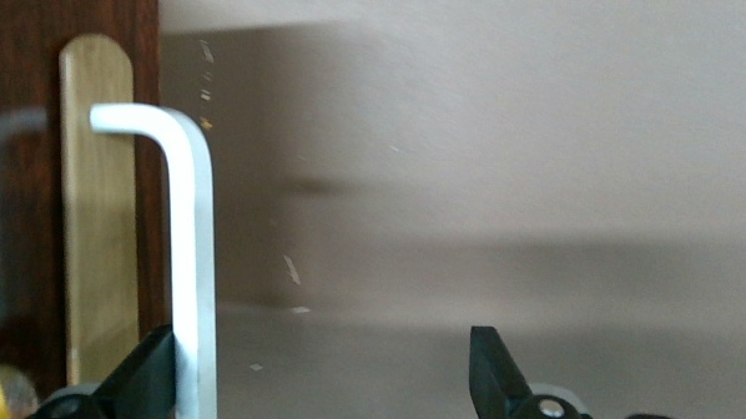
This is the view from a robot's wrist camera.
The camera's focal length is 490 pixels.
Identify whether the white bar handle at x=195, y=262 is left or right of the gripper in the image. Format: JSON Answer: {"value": "left"}
